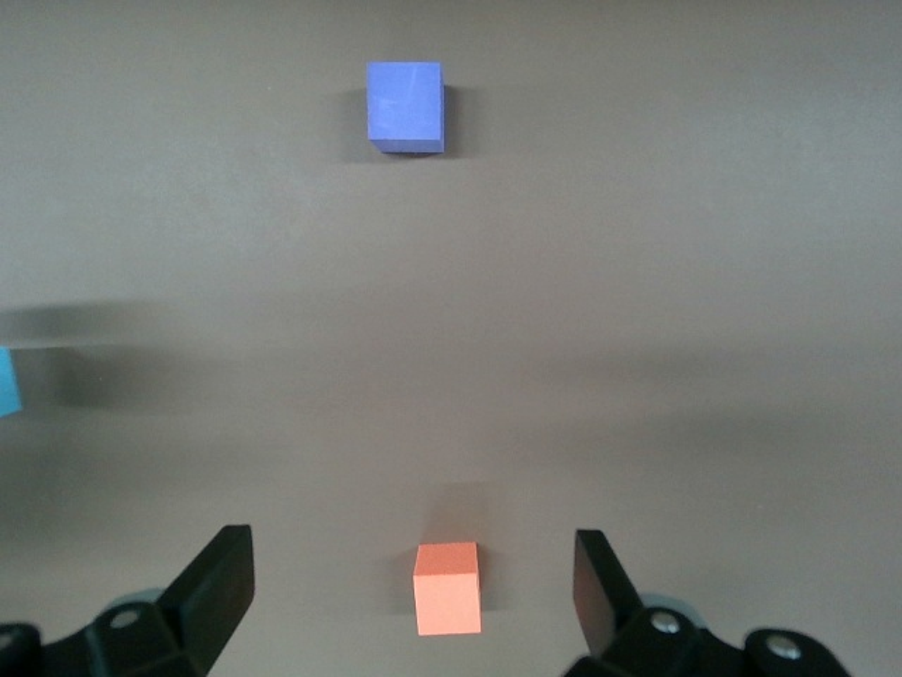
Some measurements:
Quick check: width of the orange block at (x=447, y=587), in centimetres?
It measures about 6.3 centimetres.

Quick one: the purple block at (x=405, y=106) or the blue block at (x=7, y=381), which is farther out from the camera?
It would be the blue block.

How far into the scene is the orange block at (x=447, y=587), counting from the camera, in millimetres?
Its depth is about 514 millimetres.

